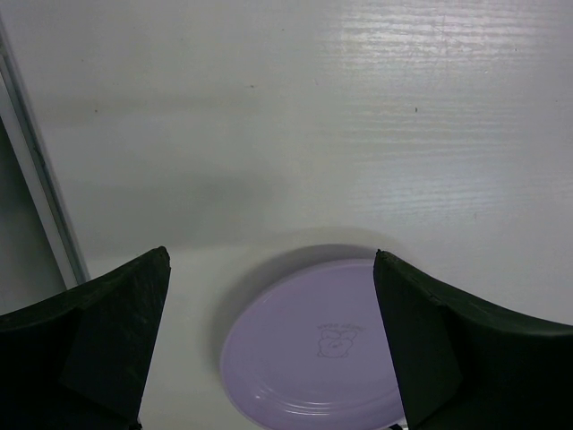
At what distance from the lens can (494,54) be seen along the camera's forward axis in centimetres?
20.7

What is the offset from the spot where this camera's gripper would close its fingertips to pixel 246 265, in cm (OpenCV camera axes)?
(-2.5, 1.9, 11.0)

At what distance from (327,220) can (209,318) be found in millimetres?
123

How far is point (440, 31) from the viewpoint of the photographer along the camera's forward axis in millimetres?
199

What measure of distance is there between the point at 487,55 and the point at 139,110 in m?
0.209

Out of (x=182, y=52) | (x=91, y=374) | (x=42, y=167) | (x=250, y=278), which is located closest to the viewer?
(x=91, y=374)

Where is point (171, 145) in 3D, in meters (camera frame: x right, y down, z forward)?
(-0.073, -0.043, 0.216)

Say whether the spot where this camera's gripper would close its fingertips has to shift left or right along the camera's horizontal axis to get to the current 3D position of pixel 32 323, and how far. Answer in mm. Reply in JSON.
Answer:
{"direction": "left", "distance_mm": 46}

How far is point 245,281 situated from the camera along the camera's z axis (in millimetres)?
266

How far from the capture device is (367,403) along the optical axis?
13.20 inches

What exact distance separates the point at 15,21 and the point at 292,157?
6.41 inches

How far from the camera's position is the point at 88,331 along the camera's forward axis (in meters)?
0.085

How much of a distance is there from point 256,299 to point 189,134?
0.395ft

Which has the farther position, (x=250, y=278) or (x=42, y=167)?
(x=250, y=278)

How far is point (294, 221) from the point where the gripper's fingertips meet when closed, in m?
0.099

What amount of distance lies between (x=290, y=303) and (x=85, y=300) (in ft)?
0.643

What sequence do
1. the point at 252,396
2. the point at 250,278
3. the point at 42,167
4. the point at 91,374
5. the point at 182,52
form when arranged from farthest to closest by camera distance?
the point at 252,396 → the point at 250,278 → the point at 42,167 → the point at 182,52 → the point at 91,374

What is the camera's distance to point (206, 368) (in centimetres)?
30.3

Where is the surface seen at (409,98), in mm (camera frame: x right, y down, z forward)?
(74, -72, 215)

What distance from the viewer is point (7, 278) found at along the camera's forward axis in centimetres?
24.8

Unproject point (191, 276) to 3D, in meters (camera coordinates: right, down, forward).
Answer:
(-0.073, 0.045, 0.260)

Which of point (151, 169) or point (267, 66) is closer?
point (267, 66)

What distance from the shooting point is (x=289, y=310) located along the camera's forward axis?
10.84 inches

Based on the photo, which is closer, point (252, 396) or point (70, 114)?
point (70, 114)

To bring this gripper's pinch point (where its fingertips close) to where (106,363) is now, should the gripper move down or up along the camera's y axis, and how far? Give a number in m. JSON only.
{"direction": "down", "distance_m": 0.022}

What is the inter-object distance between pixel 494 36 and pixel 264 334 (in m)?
0.258

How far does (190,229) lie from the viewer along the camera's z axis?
24.2cm
